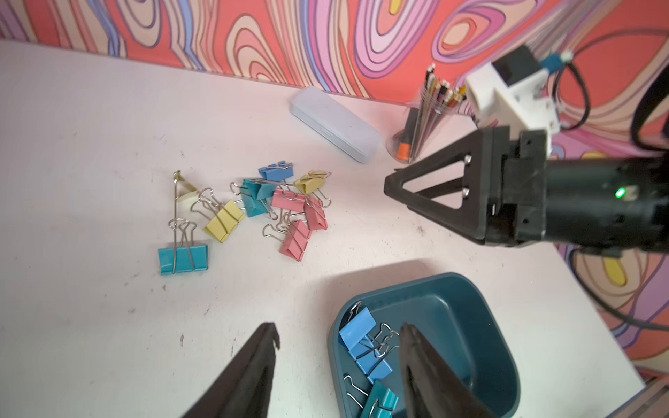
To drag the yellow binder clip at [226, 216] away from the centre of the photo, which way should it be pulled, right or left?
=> left
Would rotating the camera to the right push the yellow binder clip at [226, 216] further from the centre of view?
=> yes
